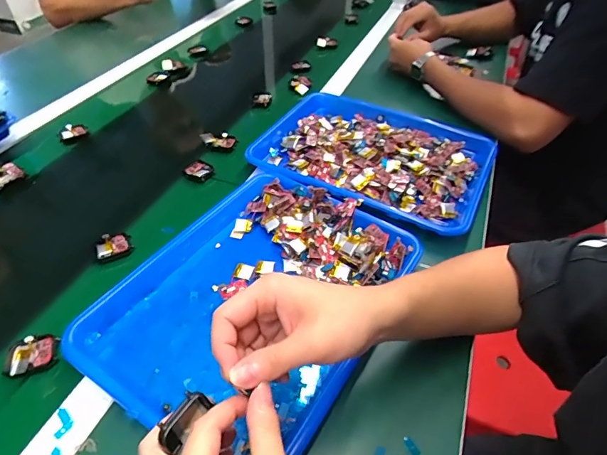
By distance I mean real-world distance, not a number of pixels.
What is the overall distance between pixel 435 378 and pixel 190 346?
0.244 metres

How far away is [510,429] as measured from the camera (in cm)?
64.7

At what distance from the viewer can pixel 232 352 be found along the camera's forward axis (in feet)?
0.890

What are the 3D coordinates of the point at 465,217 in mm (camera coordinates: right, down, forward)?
(215, -14, 540)

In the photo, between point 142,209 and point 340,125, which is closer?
point 340,125

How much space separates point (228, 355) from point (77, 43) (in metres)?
1.165

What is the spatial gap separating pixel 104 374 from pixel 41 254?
1.081 metres

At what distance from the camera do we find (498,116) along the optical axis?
0.650m

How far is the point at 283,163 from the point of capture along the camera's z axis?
0.615 m

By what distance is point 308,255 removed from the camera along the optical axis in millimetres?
468

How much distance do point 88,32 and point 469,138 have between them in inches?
39.64

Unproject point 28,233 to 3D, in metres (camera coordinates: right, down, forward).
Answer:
(-0.822, 0.018, 1.212)

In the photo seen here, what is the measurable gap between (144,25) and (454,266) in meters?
1.246

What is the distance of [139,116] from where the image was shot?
1.275 metres

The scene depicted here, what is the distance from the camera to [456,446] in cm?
35.0

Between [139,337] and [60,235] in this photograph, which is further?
[60,235]

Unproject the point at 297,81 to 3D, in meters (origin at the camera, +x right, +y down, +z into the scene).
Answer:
(-0.013, -0.288, 0.801)

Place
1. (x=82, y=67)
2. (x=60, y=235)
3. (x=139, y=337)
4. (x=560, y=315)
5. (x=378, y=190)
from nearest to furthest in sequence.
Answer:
(x=560, y=315)
(x=139, y=337)
(x=378, y=190)
(x=82, y=67)
(x=60, y=235)

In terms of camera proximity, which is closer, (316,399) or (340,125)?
(316,399)

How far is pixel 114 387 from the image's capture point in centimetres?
35.4

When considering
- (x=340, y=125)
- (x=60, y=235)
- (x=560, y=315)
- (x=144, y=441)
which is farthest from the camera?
(x=60, y=235)

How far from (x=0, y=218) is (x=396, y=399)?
121.5 centimetres

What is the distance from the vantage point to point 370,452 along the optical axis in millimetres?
355
